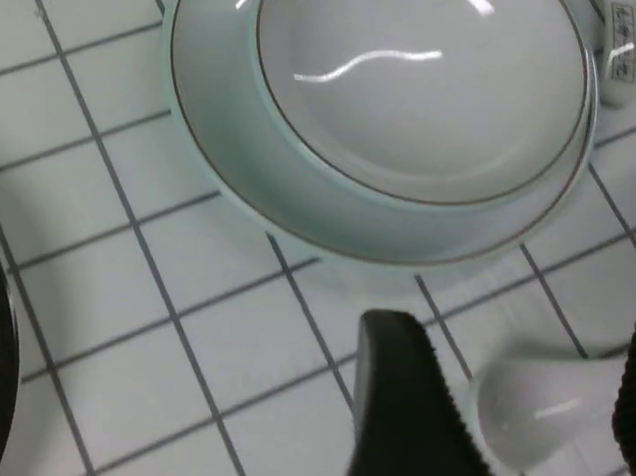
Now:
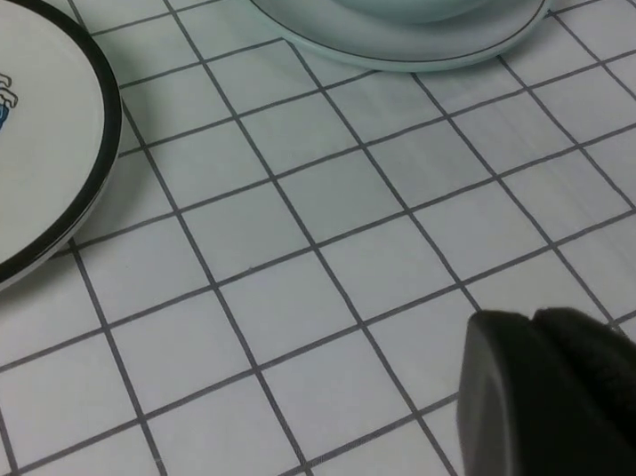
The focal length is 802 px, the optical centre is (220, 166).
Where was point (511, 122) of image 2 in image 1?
[514, 323]
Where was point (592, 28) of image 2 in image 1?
[626, 176]
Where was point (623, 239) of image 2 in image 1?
out of view
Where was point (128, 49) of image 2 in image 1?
[34, 199]
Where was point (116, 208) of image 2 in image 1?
[11, 471]
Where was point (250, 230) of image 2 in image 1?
out of view
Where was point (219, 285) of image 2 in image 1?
out of view
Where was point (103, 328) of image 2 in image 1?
out of view
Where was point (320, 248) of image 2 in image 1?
out of view
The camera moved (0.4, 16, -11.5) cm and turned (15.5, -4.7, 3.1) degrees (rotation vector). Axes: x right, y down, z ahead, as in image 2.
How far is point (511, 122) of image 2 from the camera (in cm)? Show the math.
Same point in image 1: (514, 323)
Lens distortion: small
Corrected for the turn = (514, 323) rotated by (-15.5, 4.7, -3.1) degrees = (640, 557)
Disparity in y = 557 - 122 = 435 px
Pixels from centre = 557 - 166 = 391 px
Depth = (focal length * move down - pixels from centre * move ahead) / disparity = (802 * 16 - 391 * (-11.5)) / 435 = (12832 - (-4496.5)) / 435 = 17328.5 / 435 = 39.8 cm
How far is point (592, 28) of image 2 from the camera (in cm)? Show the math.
Same point in image 1: (626, 176)
Lens distortion: small
Corrected for the turn = (626, 176) rotated by (-15.5, 4.7, -3.1) degrees = (737, 379)
Disparity in y = 379 - 28 = 351 px
Pixels from centre = 379 - 166 = 213 px
Depth = (focal length * move down - pixels from centre * move ahead) / disparity = (802 * 16 - 213 * (-11.5)) / 351 = (12832 - (-2449.5)) / 351 = 15281.5 / 351 = 43.5 cm
